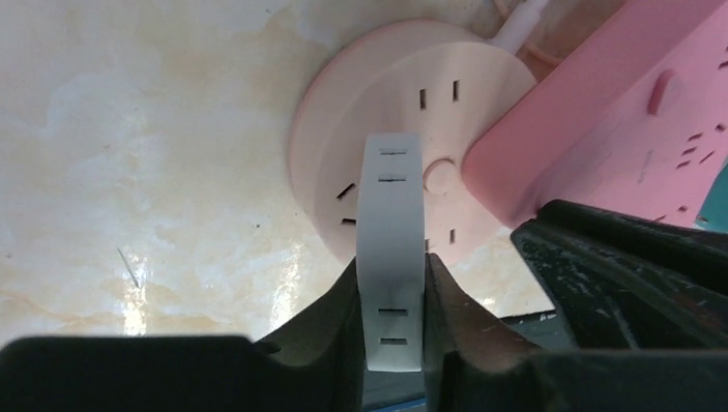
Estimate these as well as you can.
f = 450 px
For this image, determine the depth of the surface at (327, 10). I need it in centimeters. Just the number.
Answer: 14.8
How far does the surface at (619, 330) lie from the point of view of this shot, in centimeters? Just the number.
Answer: 11.8
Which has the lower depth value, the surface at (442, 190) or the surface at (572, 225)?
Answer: surface at (572, 225)
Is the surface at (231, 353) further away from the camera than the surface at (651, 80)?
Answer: no
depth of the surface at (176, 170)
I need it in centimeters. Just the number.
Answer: 15.9
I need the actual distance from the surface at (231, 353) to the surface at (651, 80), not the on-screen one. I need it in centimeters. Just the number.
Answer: 15.1
